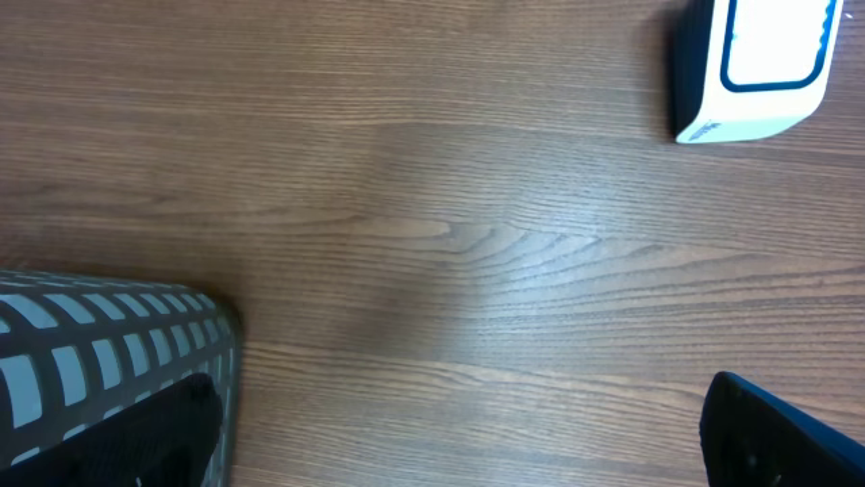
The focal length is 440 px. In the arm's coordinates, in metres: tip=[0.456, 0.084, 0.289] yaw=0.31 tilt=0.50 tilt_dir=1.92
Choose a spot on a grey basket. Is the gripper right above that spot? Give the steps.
Grey basket: pixel (106, 337)
Going straight down, the gripper lands at: (437, 297)
Gap right in the image ≈ -0.155 m
Gap up in the image ≈ -0.007 m
Image right, in the arm's axes = (cos(yaw), sin(yaw)) = (cos(0.31), sin(0.31)) = (0.952, 0.305)
Image up, in the arm's axes = (-sin(yaw), cos(yaw)) = (-0.305, 0.952)
Move = gap right · image right + gap up · image up = -0.155 · (0.952, 0.305) + (-0.007) · (-0.305, 0.952) = (-0.145, -0.054) m
Target = tip + move = (0.456, 0.084) + (-0.145, -0.054) = (0.311, 0.030) m
Distance to move = √((-0.145)² + (-0.054)²) = 0.155 m
Lined up (within 0.02 m)? 0.155 ≥ 0.02, so no
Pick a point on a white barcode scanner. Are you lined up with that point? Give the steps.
White barcode scanner: pixel (754, 45)
Going straight down, the gripper lands at: (437, 297)
Gap right in the image ≈ 0.224 m
Gap up in the image ≈ 0.189 m
Image right, in the arm's axes = (cos(yaw), sin(yaw)) = (cos(0.31), sin(0.31)) = (0.952, 0.305)
Image up, in the arm's axes = (-sin(yaw), cos(yaw)) = (-0.305, 0.952)
Move = gap right · image right + gap up · image up = 0.224 · (0.952, 0.305) + 0.189 · (-0.305, 0.952) = (0.156, 0.248) m
Target = tip + move = (0.456, 0.084) + (0.156, 0.248) = (0.612, 0.332) m
Distance to move = √(0.156² + 0.248²) = 0.293 m
Lined up (within 0.02 m)? 0.293 ≥ 0.02, so no
